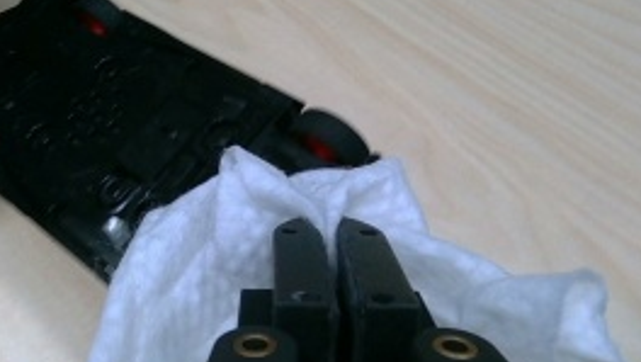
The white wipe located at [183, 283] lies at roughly 9.3 cm from the camera.
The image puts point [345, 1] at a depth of 23.3 cm.
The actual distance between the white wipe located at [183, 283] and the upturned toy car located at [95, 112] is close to 7.2 cm.
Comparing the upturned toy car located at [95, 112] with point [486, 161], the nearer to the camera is the upturned toy car located at [95, 112].
